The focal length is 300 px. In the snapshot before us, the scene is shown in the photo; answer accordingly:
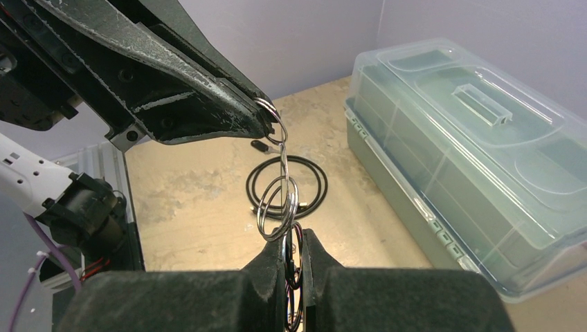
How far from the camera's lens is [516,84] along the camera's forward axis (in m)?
0.436

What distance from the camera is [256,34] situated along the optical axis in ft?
2.283

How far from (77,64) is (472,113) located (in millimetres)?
424

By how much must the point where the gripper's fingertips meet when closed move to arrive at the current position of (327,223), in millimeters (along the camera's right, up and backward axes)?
(52, -68, -388)

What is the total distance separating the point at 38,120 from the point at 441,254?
478 mm

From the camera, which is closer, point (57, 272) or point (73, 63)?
point (73, 63)

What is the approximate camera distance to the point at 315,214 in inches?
21.64

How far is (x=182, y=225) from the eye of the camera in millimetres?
545

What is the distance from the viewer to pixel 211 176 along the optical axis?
2.044 ft

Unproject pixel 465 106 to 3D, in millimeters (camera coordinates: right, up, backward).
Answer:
(228, 87, -408)

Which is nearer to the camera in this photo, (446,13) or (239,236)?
(239,236)

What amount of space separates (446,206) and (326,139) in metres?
0.347

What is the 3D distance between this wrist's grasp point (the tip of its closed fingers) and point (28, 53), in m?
0.230

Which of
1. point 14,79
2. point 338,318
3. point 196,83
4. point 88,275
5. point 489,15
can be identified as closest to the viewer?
point 338,318

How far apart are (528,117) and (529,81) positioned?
9.21 inches

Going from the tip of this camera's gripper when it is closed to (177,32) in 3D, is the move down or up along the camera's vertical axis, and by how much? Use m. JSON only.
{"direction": "up", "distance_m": 0.086}

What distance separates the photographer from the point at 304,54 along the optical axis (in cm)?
79.1

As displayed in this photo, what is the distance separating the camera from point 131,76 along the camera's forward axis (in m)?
0.149

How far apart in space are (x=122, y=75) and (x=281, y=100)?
2.192ft

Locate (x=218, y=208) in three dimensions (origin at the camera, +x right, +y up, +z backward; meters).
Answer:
(-0.152, -0.073, -0.568)

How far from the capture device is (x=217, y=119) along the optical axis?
0.138 m

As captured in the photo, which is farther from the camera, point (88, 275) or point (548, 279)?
point (88, 275)

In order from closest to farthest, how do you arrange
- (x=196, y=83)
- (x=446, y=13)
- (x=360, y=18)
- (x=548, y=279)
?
(x=196, y=83) → (x=548, y=279) → (x=446, y=13) → (x=360, y=18)

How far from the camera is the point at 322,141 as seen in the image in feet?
2.245

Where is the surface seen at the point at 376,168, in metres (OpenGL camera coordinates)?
(0.140, 0.003, -0.542)

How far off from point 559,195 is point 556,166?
4.6 centimetres

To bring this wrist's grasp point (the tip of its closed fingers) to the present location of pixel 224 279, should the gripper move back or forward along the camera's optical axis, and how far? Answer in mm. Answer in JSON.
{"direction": "back", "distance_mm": 115}
